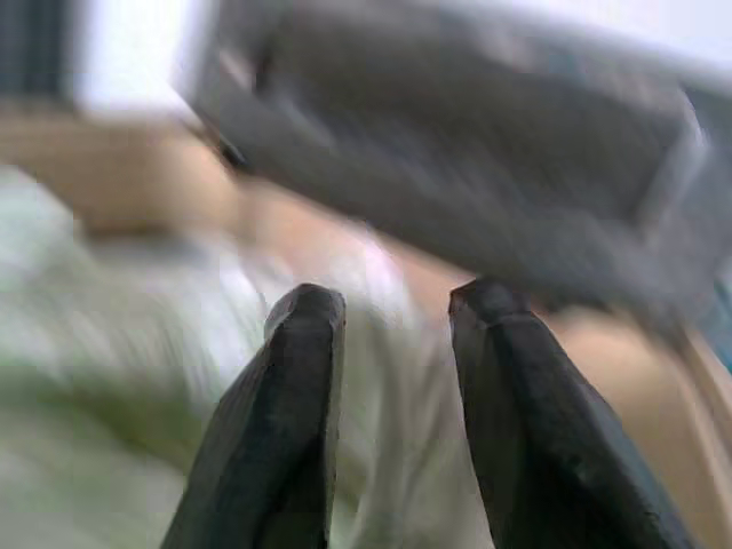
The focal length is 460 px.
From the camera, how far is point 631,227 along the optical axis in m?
0.305

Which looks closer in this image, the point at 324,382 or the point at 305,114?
the point at 324,382

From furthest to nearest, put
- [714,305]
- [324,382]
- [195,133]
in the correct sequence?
[195,133] > [714,305] > [324,382]

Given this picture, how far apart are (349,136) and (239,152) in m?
0.103

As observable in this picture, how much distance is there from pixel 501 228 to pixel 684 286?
0.391ft

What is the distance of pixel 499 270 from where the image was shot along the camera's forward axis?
0.332 metres

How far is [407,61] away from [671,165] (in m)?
0.193

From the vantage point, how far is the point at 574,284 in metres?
0.315

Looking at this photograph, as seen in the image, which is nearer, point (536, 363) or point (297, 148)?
point (536, 363)

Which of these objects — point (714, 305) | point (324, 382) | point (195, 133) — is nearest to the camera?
point (324, 382)

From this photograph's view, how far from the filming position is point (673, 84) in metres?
0.284

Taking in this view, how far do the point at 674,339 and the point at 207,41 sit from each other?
1.371ft

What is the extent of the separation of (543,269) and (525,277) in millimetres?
13

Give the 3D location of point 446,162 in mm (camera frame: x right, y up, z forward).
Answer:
(59, 76, 345)

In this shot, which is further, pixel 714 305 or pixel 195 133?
pixel 195 133

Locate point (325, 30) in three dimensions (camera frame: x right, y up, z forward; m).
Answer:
(-0.033, 0.184, 0.362)

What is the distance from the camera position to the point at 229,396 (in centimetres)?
6.5

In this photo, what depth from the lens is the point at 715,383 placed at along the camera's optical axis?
26.8cm

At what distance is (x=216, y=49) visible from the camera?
0.390m

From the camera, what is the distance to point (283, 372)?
0.064m

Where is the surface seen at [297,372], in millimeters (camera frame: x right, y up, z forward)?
(-9, -14, 63)

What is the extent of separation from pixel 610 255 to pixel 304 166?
0.778ft

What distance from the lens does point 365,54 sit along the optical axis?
0.355m
